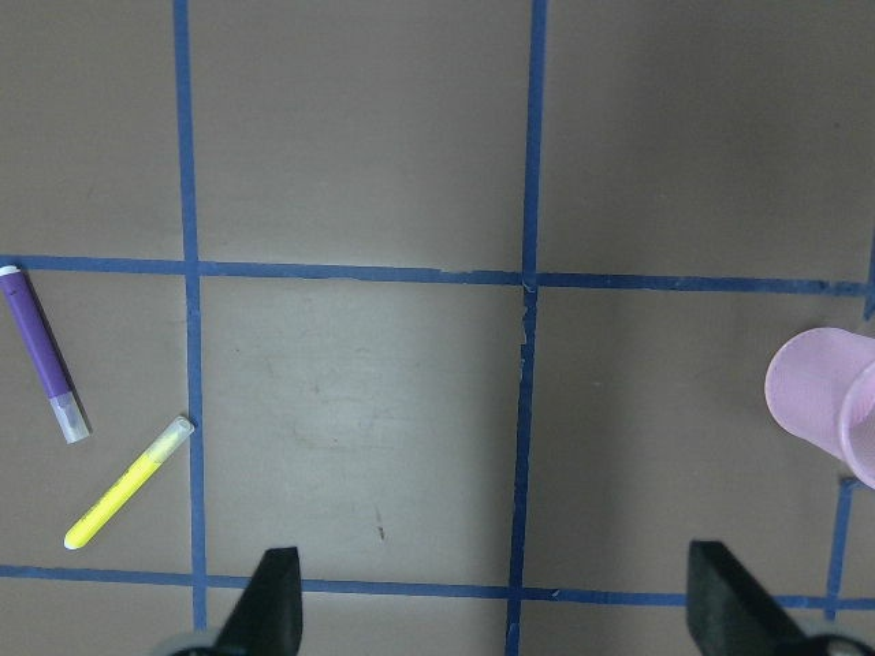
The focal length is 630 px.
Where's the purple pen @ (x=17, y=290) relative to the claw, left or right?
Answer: Left, judging by the image.
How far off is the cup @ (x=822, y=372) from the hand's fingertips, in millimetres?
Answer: Estimated at 324mm.
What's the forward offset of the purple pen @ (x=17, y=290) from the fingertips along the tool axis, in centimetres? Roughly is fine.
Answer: Roughly 29cm.
